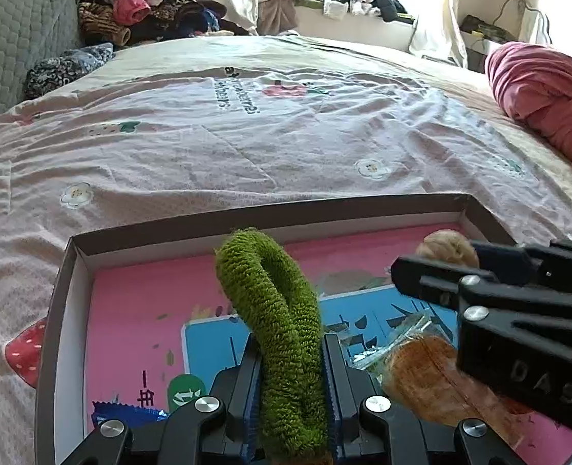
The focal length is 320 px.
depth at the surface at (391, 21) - 2.126 m
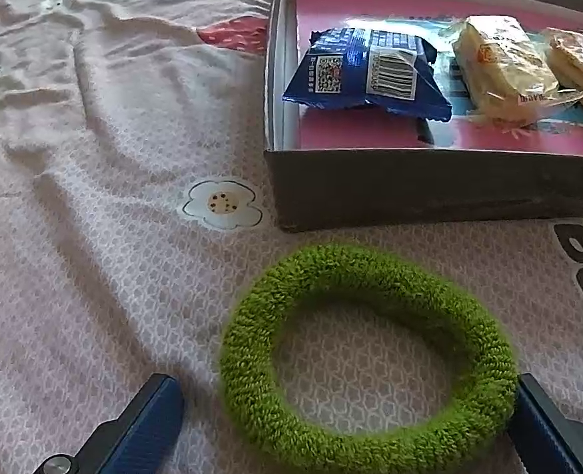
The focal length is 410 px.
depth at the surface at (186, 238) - 0.146 m
